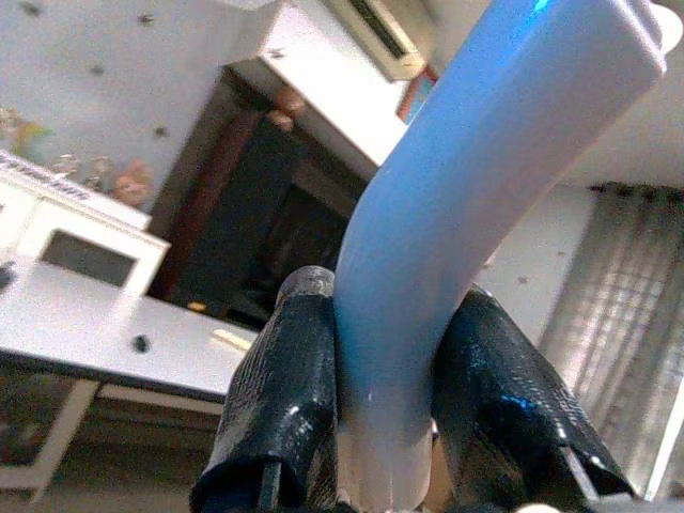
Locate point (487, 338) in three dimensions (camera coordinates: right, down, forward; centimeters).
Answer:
(2.2, 1.3, 6.6)

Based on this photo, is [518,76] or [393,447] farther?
[393,447]

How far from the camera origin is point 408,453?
8.3 cm

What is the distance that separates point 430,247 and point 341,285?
0.017m

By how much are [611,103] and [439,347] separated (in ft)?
0.147

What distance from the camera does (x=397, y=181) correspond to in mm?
65

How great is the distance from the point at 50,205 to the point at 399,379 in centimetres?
117.0

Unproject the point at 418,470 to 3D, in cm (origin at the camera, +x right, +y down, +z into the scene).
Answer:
(1.5, 4.4, 8.7)

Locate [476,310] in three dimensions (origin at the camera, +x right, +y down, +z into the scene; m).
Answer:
(0.022, 0.010, 0.073)

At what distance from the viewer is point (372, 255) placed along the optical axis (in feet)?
0.220

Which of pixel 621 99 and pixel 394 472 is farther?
pixel 394 472

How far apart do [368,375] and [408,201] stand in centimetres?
3.1

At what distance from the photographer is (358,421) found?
7.8cm

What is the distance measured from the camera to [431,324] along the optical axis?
0.069 m

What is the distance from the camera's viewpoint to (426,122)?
0.064m

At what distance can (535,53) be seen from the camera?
5.7 cm

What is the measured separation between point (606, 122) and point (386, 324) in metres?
0.044

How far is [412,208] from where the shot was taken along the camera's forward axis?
0.208 feet

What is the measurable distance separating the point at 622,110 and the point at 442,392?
5.1cm

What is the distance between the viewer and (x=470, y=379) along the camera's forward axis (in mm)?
63

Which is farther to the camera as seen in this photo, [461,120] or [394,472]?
[394,472]
